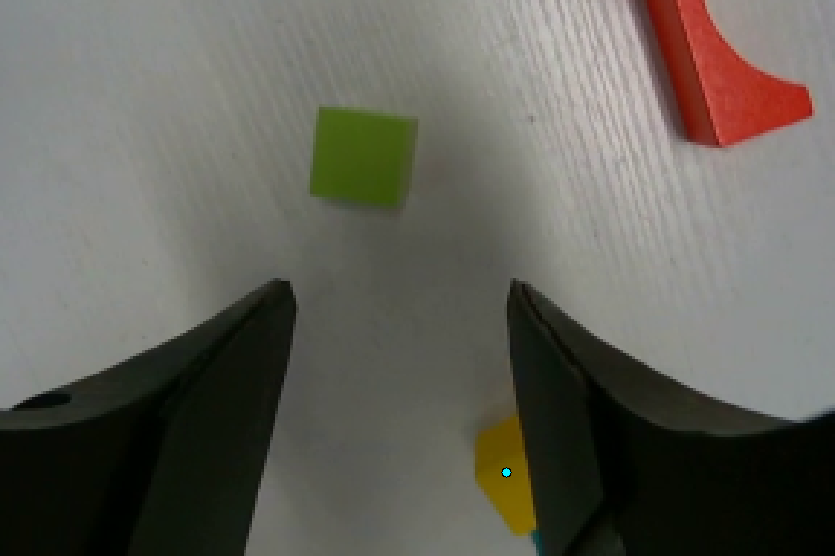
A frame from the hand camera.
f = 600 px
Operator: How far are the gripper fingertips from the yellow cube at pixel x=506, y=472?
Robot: roughly 7 centimetres
